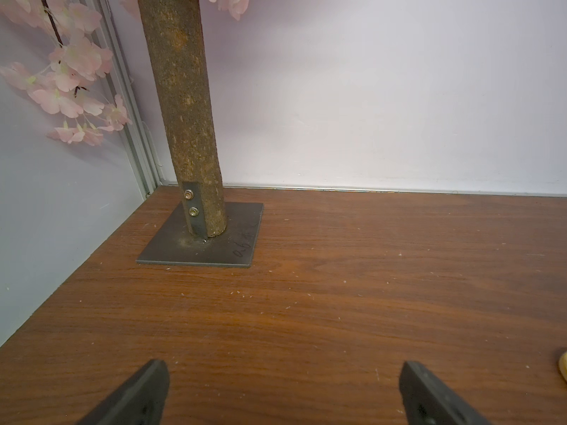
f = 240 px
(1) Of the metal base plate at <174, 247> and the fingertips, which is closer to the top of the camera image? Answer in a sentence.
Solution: The metal base plate at <174, 247> is closer to the top edge than the fingertips.
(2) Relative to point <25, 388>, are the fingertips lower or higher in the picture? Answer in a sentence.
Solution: The fingertips are higher in the picture.
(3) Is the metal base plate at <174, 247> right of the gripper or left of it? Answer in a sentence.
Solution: Compared with the jaws, the metal base plate at <174, 247> is off to the left.
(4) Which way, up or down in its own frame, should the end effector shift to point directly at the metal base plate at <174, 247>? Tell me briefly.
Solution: It's down in the gripper's frame.
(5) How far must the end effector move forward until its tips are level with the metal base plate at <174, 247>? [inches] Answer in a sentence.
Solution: In the pointing direction, the distance still to close between the jaws and the metal base plate at <174, 247> is 8.1 inches.
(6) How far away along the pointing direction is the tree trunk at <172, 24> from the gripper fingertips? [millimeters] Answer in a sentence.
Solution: The approach depth from the fingertips to the tree trunk at <172, 24> is about 190 millimeters.
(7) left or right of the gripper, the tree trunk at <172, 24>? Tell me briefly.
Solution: The tree trunk at <172, 24> lies to the gripper's left.
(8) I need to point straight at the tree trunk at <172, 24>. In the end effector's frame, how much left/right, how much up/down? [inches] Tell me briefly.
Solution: Shift 3.7 inches to the left and 5.6 inches up.
